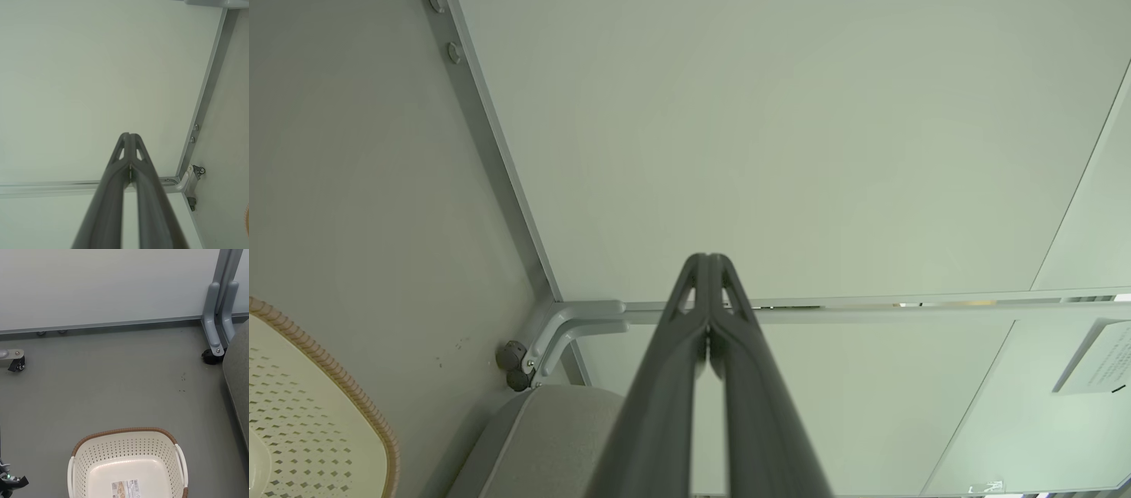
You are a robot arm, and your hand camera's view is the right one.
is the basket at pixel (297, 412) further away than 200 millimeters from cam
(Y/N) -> Y.
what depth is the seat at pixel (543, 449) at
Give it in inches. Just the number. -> 25.0
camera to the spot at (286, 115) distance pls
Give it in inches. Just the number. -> 16.6
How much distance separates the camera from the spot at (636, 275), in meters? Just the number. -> 0.903
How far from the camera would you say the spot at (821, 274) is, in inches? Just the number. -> 33.8
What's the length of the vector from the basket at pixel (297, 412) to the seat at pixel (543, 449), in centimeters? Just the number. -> 35.6
